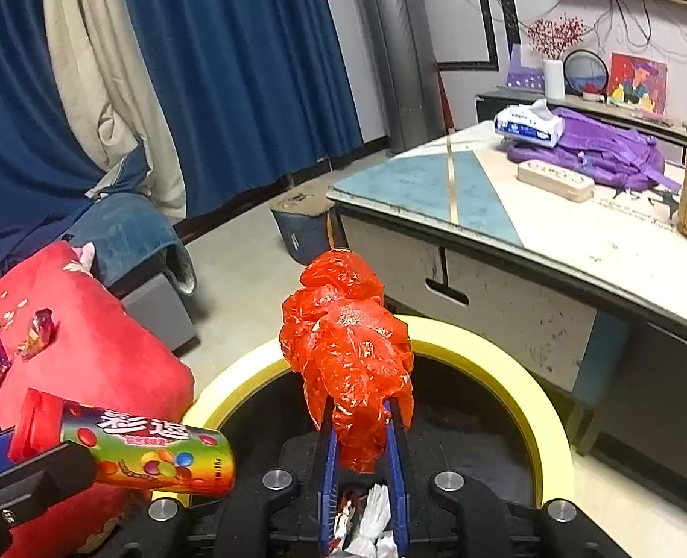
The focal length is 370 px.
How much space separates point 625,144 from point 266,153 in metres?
1.800

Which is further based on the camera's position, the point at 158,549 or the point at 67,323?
the point at 67,323

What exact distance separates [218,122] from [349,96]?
81.5cm

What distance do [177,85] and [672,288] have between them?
1986 mm

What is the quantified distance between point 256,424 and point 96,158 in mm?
1679

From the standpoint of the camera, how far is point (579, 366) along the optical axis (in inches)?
19.14

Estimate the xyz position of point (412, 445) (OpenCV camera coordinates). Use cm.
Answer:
(1.8, 4.4, 9.0)

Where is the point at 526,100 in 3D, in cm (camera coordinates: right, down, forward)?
(79.3, -82.2, 136.8)

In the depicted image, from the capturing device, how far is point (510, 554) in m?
0.046

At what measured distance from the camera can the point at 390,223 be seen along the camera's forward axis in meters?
0.702

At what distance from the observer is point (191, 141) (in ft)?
5.577

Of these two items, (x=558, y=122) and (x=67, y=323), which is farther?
(x=558, y=122)

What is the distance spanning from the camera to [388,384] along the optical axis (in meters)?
0.106

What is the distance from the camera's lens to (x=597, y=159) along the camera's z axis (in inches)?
23.87

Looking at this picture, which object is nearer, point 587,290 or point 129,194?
point 587,290

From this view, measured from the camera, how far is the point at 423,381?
28.6cm

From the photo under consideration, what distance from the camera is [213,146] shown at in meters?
1.792

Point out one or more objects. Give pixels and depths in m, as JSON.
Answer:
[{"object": "crumpled red plastic bag", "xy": [347, 361], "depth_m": 0.120}]
